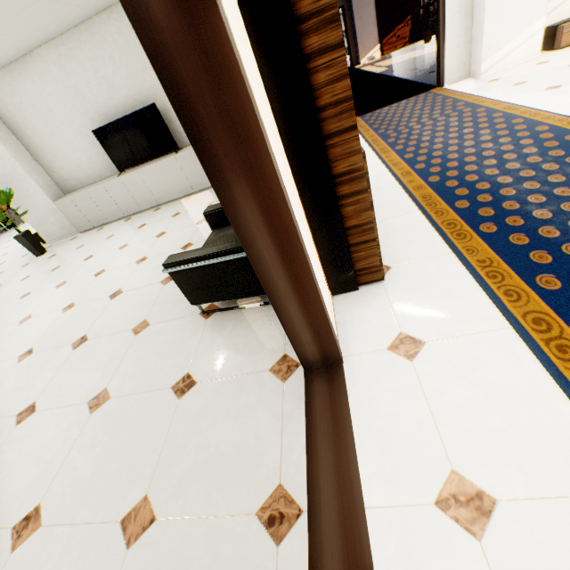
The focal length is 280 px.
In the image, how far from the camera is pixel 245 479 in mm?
1403

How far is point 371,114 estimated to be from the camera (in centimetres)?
609

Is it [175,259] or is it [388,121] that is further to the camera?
[388,121]

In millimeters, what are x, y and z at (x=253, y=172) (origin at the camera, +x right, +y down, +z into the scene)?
(-114, -408, 1031)

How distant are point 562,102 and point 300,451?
16.1 feet

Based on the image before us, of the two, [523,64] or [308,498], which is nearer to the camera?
[308,498]

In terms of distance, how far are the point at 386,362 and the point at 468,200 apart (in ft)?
6.02

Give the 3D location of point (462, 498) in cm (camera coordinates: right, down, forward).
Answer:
(68, 82, 109)

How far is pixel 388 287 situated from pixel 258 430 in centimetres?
130

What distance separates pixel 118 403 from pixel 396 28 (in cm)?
1903

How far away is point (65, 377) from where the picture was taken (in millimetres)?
2549

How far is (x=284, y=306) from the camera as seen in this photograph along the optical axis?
4.74 ft

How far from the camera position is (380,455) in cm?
129

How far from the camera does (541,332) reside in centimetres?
146

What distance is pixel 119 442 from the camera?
71.7 inches

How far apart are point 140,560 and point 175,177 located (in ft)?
19.0

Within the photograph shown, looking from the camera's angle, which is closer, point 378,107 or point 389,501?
point 389,501

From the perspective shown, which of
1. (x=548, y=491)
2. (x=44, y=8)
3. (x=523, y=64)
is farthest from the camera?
(x=523, y=64)

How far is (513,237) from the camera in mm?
2025

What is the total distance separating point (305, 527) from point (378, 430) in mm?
516

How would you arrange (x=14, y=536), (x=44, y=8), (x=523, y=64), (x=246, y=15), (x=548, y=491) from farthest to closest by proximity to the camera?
(x=523, y=64), (x=44, y=8), (x=14, y=536), (x=246, y=15), (x=548, y=491)

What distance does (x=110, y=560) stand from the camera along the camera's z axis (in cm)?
133

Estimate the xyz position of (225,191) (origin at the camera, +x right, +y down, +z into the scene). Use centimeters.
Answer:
(-22, -36, 108)
